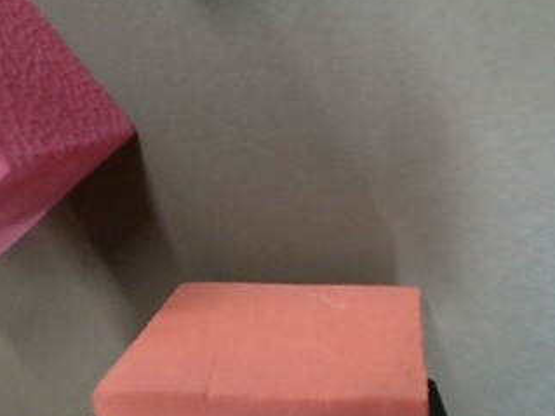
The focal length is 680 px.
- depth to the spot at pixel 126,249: 198 millimetres
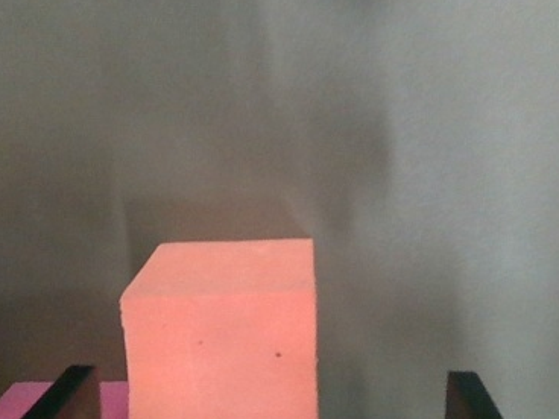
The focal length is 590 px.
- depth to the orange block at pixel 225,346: 184 millimetres
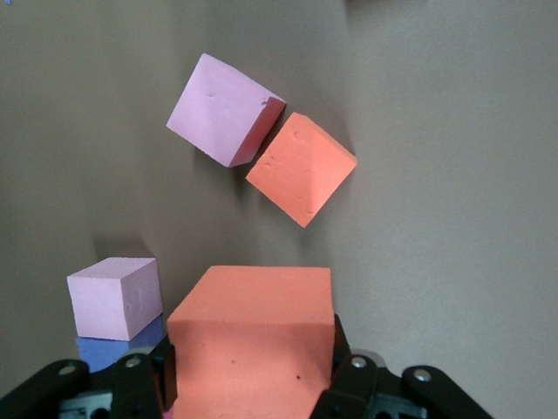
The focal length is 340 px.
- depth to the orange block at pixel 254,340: 119 millimetres
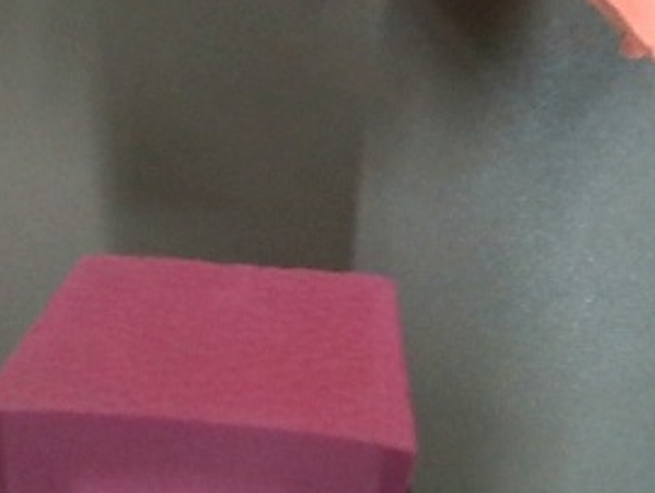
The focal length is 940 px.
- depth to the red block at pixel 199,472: 123 millimetres
